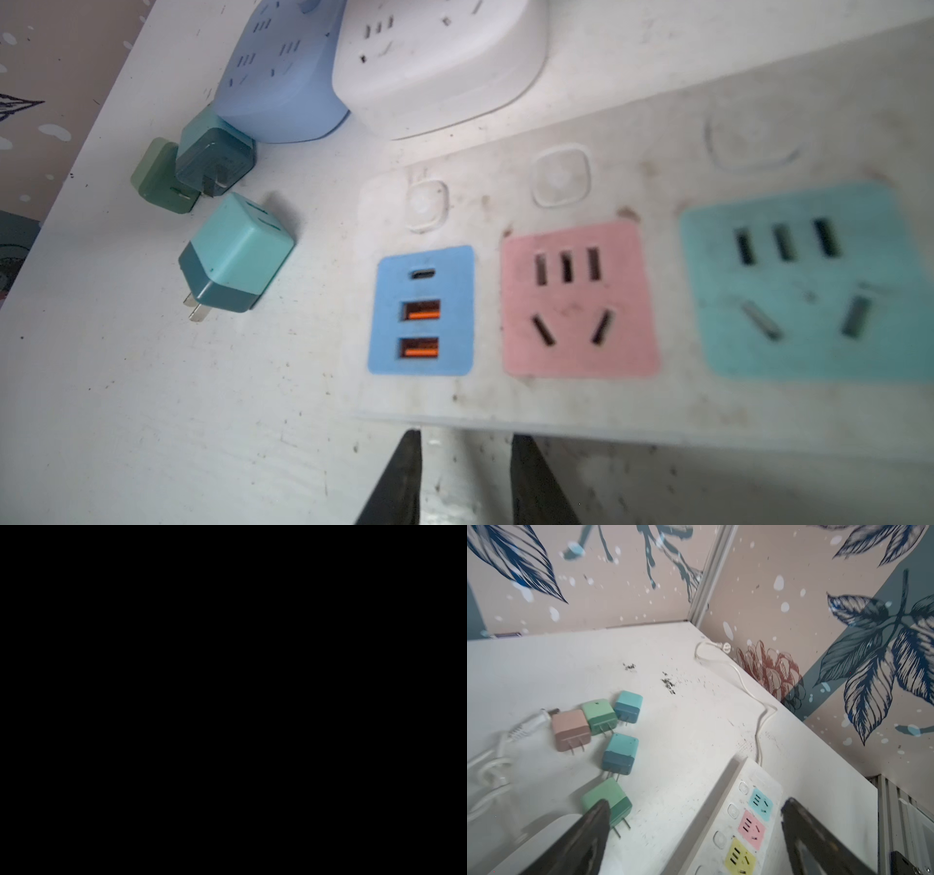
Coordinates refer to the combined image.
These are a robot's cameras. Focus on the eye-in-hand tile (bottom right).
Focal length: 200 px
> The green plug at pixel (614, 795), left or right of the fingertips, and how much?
Estimate: 10 cm to the left.
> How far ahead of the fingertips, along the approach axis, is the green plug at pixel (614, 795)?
10 cm from the fingertips.
